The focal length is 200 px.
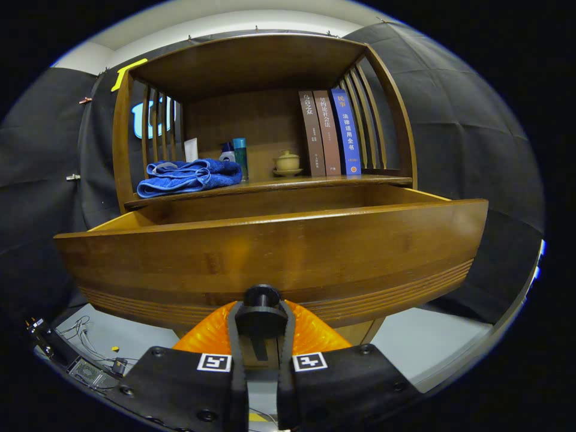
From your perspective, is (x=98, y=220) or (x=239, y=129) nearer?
(x=239, y=129)

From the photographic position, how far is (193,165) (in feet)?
1.096

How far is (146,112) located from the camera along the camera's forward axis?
1.030ft

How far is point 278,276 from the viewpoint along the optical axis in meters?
0.134

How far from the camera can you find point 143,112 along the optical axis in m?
0.311

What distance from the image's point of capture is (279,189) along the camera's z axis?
0.292m

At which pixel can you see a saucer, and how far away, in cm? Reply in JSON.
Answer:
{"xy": [287, 173], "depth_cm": 52.7}

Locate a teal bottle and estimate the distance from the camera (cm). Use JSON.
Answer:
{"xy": [240, 157], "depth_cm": 52.5}

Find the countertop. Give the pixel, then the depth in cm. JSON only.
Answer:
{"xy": [342, 179], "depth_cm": 29.8}

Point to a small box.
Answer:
(84, 369)

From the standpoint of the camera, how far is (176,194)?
30.2cm

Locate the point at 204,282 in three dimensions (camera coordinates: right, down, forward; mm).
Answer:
(-62, 57, 131)

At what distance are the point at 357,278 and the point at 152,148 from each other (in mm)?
532

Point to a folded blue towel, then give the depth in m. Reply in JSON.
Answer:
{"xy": [190, 174], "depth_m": 0.317}

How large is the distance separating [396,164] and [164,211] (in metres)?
0.984

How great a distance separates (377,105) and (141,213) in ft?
3.865

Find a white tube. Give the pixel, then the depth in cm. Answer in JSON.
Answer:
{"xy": [191, 149], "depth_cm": 50.2}

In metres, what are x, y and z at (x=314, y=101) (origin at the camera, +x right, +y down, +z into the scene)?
(0.077, -0.336, 0.419)

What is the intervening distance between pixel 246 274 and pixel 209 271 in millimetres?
28

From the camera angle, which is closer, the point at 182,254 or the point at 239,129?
the point at 182,254

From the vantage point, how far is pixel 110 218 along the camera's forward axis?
0.866 m

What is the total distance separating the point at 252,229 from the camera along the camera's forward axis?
0.123 m
